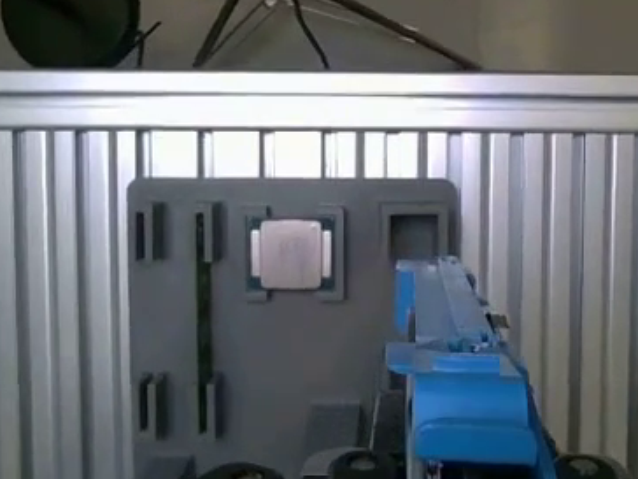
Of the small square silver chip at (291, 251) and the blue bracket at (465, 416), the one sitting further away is the small square silver chip.
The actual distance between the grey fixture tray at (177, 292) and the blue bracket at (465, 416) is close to three hundred forty-two millimetres.
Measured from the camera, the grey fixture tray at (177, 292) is four hundred forty-one millimetres away.
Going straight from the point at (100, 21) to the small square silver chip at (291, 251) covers eight hundred ninety-four millimetres.
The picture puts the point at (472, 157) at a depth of four hundred forty millimetres.
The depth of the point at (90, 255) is four hundred fifty-five millimetres.
